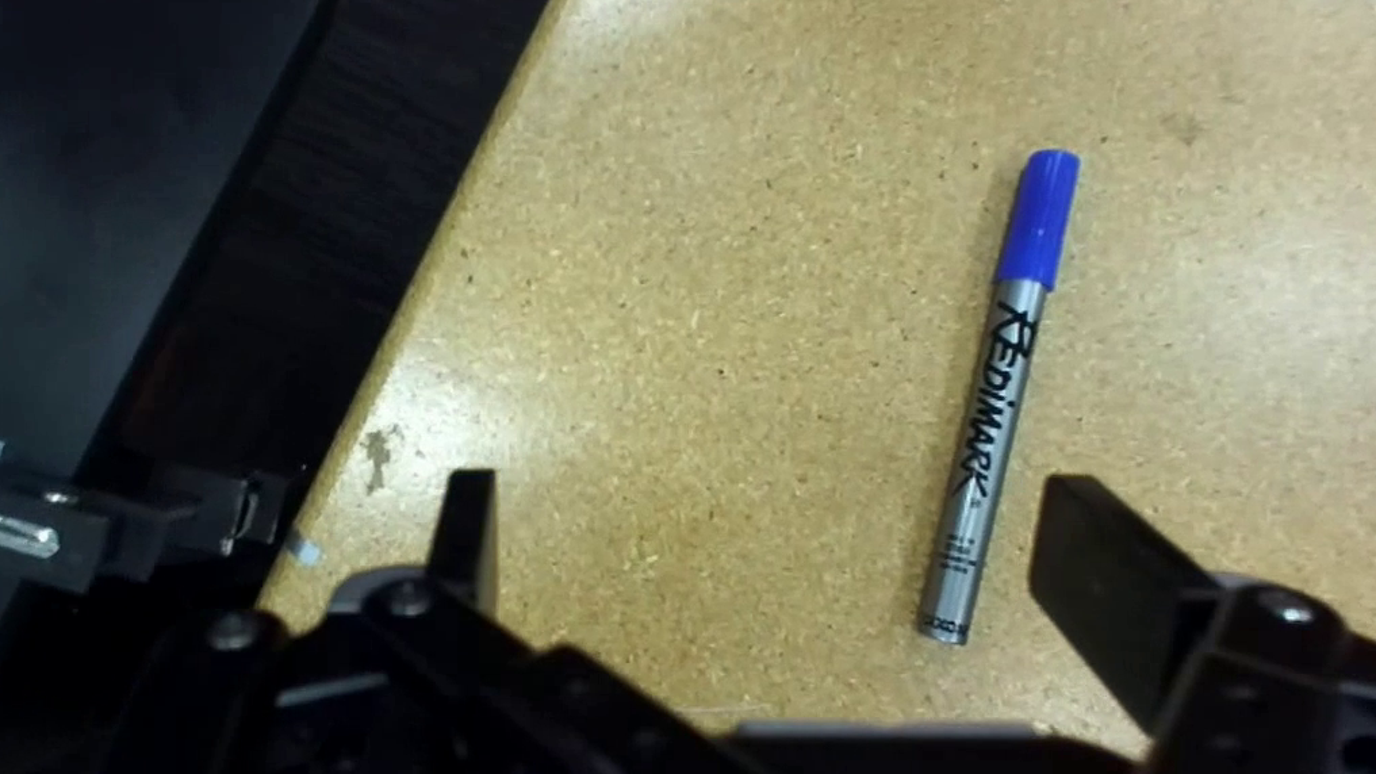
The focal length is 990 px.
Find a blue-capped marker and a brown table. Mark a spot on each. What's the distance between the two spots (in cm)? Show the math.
Blue-capped marker: at (997, 399), depth ≈ 32.0 cm
Brown table: at (669, 260), depth ≈ 33.5 cm
Gap in the image plane ≈ 11.5 cm
Depth gap = 33.5 - 32.0 = 1.5 cm
Distance = √(gap in the image plane² + depth gap²) = √(11.5² + 1.5²) = 11.6 cm
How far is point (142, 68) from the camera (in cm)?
26.0
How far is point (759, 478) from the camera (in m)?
0.328
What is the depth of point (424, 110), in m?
1.081
